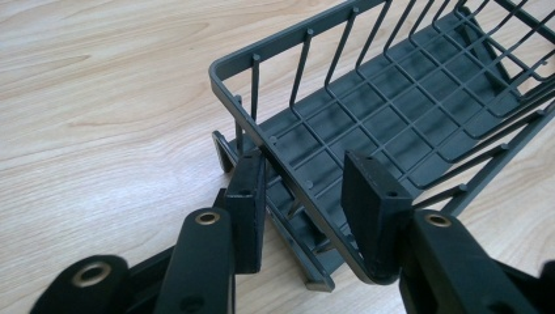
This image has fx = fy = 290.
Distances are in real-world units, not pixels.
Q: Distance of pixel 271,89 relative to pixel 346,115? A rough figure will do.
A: Roughly 0.06 m
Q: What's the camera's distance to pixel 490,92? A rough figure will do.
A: Roughly 0.24 m
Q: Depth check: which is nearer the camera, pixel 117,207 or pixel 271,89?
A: Pixel 117,207
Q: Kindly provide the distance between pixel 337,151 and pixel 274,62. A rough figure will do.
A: Roughly 0.10 m
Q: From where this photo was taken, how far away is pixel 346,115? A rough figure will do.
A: Roughly 0.21 m
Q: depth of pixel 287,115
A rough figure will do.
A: Roughly 0.21 m
